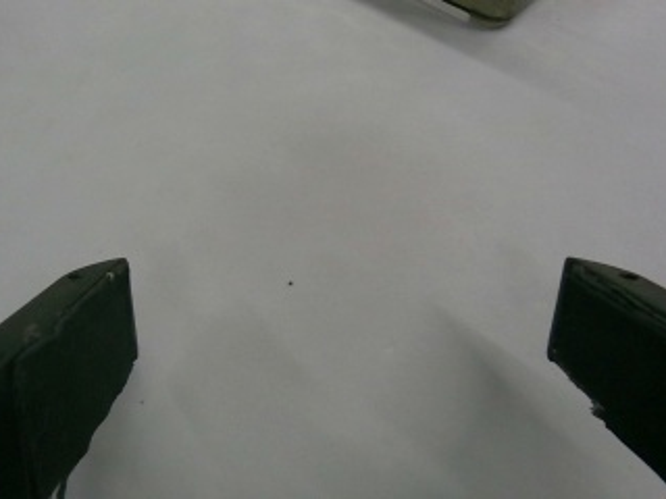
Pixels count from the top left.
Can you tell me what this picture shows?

Two dark gripper fingers reach in over a mostly empty pale surface, with a bit of a greenish-brown object showing at the top edge.

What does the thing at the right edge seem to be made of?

Black plastic or rubber, perhaps

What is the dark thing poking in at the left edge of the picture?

A gripper finger

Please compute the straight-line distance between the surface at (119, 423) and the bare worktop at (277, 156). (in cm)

Around 8.7 cm

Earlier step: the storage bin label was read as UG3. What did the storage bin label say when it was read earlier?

The storage bin label read UG3.

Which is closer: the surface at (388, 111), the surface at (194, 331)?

The surface at (194, 331)

